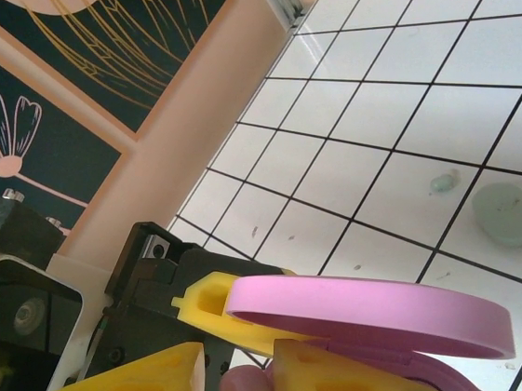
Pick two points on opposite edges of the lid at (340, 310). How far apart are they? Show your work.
Physical size ≈ 5.9 cm
Edge pixels: (228, 300), (511, 326)
Apparent size = √((511 - 228)² + (326 - 300)²) = 284 px
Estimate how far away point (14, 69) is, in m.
0.51
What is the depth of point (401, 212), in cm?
40.2
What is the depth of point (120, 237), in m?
0.67
